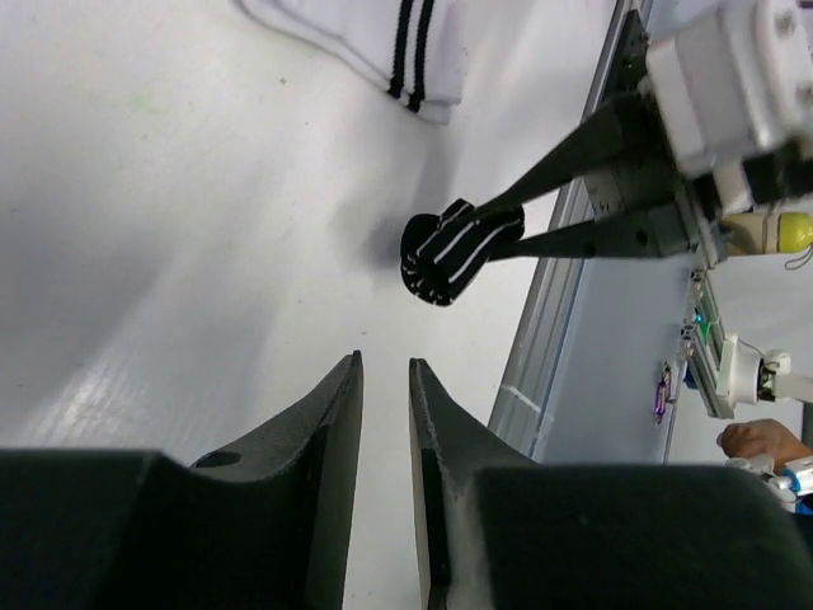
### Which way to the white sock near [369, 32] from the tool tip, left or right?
Confirmed: left.

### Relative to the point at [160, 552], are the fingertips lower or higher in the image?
In the image, the fingertips appear higher than the point at [160, 552].

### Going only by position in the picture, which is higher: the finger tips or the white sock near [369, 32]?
In the picture, the white sock near [369, 32] appears higher than the finger tips.

